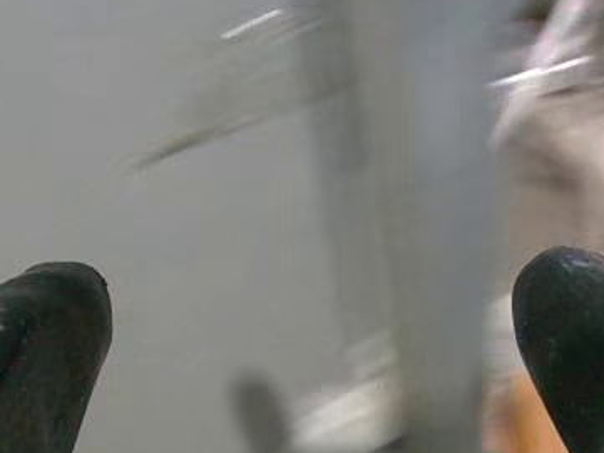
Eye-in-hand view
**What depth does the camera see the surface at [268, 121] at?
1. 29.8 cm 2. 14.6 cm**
2

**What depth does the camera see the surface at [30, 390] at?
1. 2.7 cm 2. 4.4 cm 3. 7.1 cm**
3

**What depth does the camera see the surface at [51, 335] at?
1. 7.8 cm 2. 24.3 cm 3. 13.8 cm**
1

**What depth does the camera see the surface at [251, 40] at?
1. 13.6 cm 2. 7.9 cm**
1

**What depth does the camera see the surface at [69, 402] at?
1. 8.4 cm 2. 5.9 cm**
1

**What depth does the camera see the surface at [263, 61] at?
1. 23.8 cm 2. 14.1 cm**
2

